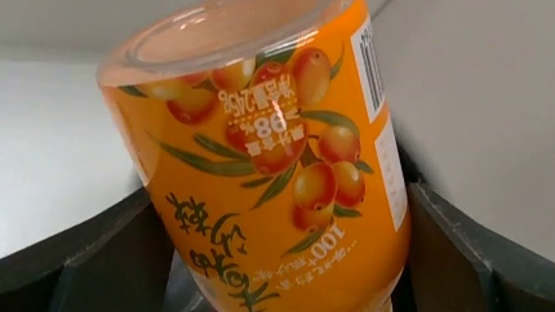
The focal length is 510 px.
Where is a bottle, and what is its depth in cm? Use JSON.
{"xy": [245, 99], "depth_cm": 9.2}
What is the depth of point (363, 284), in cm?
11.8
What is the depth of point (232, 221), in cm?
10.5
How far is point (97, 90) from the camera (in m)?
0.604
